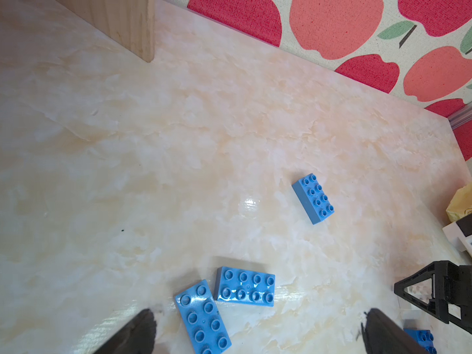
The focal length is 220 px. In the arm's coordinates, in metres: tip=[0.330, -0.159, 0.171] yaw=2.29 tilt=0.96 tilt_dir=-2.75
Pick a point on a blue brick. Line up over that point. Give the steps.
Blue brick: at (196, 307)
Where the gripper would land: (201, 308)
Error right in the image ≈ -0.004 m
Error up in the image ≈ 0.001 m
Image right, in the arm's axes = (cos(yaw), sin(yaw)) = (cos(2.29), sin(2.29)) = (-0.659, 0.752)
Image up, in the arm's axes = (-sin(yaw), cos(yaw)) = (-0.752, -0.659)
Move = error right · image right + error up · image up = -0.004 · (-0.659, 0.752) + 0.001 · (-0.752, -0.659) = (0.002, -0.004) m
Target = tip + move = (0.330, -0.159) + (0.002, -0.004) = (0.332, -0.163) m
Length of the move = √(0.002² + (-0.004)²) = 0.004 m
Lined up already (within 0.02 m)? 0.004 < 0.02, so yes
